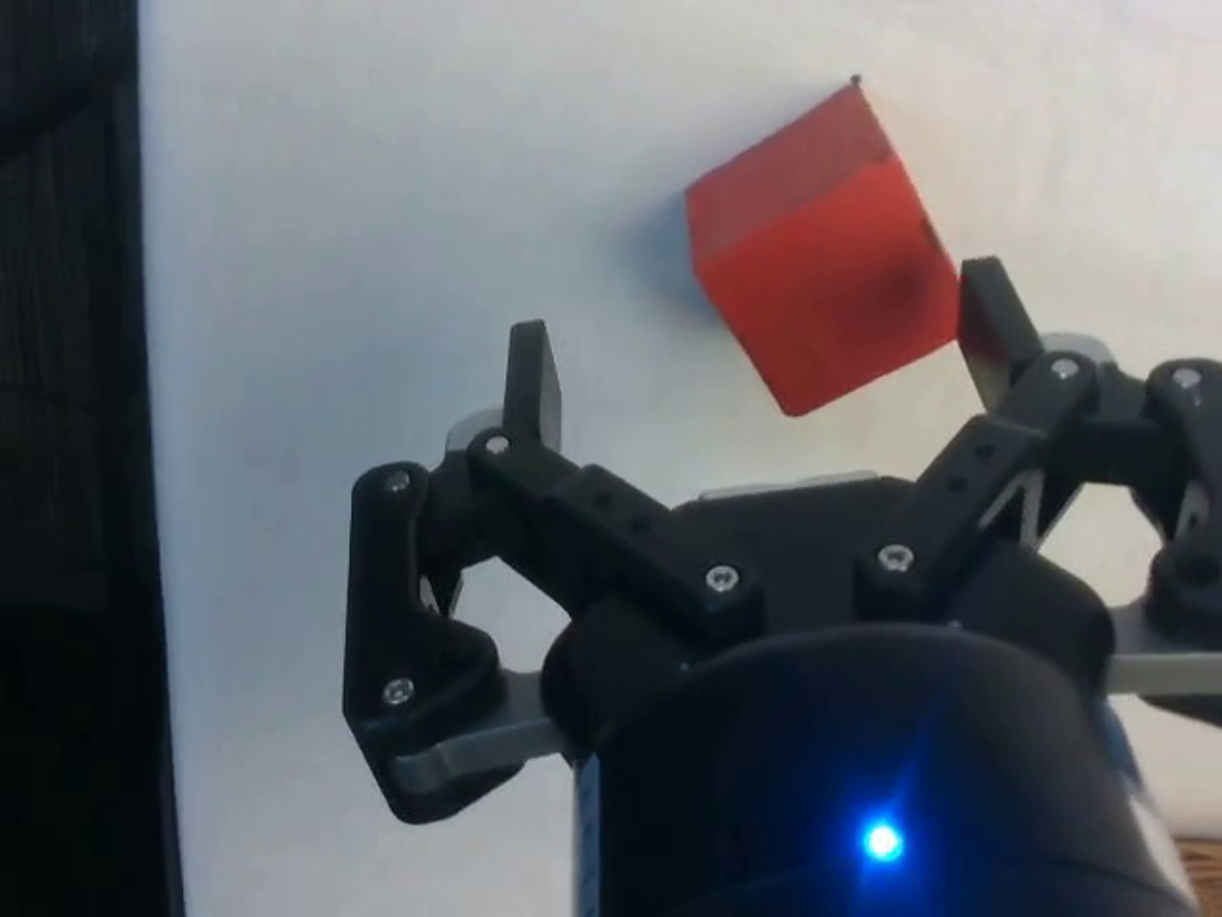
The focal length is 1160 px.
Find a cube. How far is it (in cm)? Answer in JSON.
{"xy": [821, 251], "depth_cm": 25.2}
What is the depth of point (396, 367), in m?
0.330
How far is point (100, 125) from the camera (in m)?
1.051
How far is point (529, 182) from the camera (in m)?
0.299
